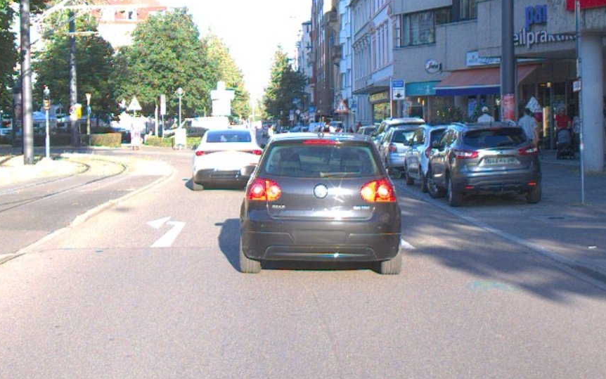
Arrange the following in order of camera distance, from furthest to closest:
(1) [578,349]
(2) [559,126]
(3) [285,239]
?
(2) [559,126] > (3) [285,239] > (1) [578,349]

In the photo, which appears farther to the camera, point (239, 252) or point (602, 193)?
point (602, 193)

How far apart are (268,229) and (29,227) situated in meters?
7.41

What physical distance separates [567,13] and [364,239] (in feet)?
66.9

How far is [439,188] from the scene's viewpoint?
2546cm

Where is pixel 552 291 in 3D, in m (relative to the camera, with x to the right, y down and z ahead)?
(2.38, 0.92, 11.11)

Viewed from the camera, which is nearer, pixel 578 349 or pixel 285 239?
pixel 578 349

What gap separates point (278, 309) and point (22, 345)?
2574 millimetres

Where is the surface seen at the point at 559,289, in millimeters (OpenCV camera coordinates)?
(2482, 915, 11291)

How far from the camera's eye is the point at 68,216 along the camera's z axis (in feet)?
63.8

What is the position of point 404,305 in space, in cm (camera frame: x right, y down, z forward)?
(90, 98, 1025)

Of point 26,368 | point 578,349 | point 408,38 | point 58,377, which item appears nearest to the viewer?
point 58,377

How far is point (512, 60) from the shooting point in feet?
134

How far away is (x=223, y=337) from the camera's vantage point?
8.66 metres

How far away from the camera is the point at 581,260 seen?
1352cm

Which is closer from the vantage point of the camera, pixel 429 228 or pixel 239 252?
pixel 239 252

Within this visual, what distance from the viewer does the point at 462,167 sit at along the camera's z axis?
22415 millimetres

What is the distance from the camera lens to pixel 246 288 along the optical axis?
11.2 meters

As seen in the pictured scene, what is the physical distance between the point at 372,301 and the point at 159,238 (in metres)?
6.28

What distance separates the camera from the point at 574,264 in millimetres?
13250

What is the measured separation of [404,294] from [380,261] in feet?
1.88

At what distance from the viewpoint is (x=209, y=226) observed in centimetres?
1785

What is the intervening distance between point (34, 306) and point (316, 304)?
2.51 metres
